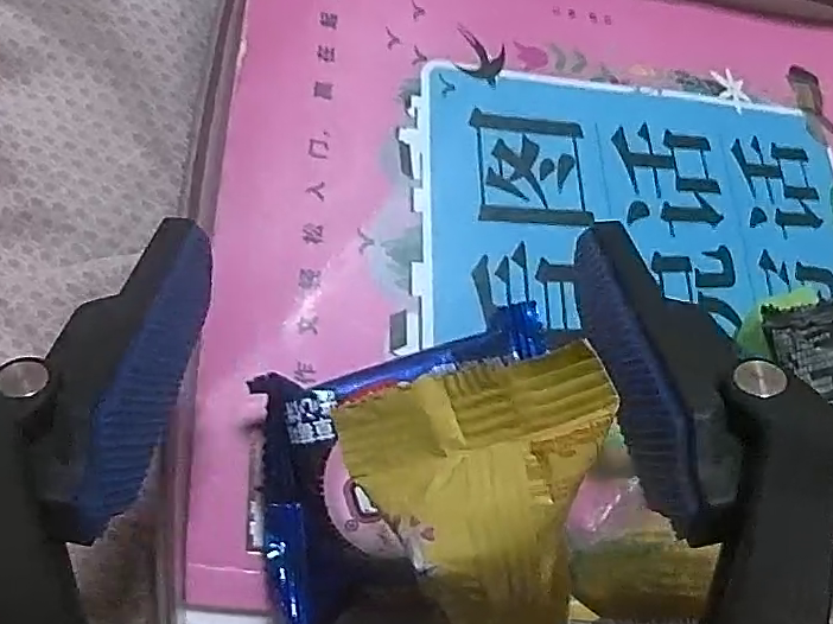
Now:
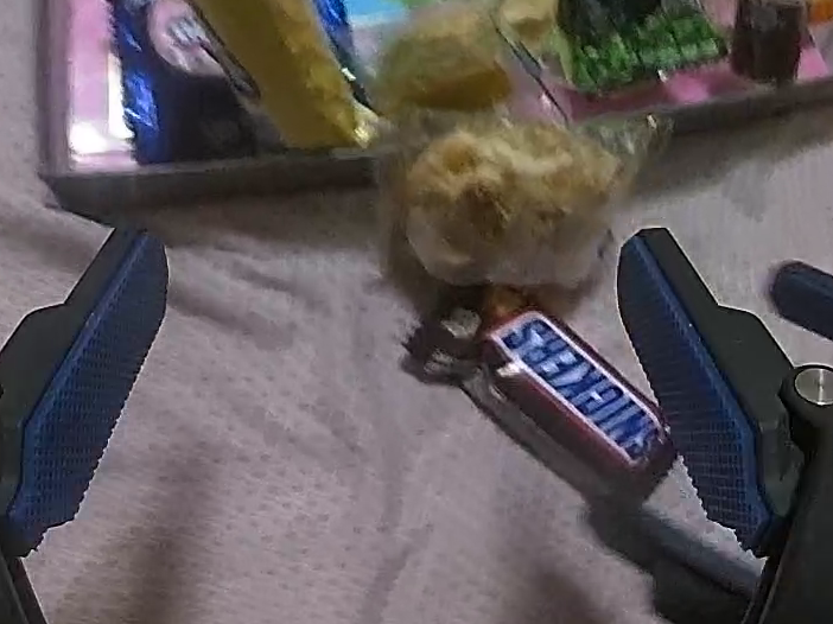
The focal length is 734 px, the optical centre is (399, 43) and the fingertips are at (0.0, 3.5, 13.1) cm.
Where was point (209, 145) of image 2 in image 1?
[368, 621]
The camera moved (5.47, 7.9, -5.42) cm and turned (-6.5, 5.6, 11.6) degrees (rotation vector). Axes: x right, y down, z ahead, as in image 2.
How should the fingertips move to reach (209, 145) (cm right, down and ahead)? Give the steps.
In image 1: (368, 621)
Lens distortion: too large to triangulate
Estimated depth ≈ 18.5 cm
Right of the camera = (x - centre x) × depth / focal length = (209 - 399) × 18.5 / 734 = -4.8 cm
Down from the camera = (y - centre y) × depth / focal length = (145 - 43) × 18.5 / 734 = 2.6 cm
From the fingertips = (right, down, depth) - fingertips = (-4.8, 2.6, 18.5) - (0.0, 3.5, 13.1) = (-4.8, -0.9, 5.4) cm
Would closing now pinch that exact spot? no
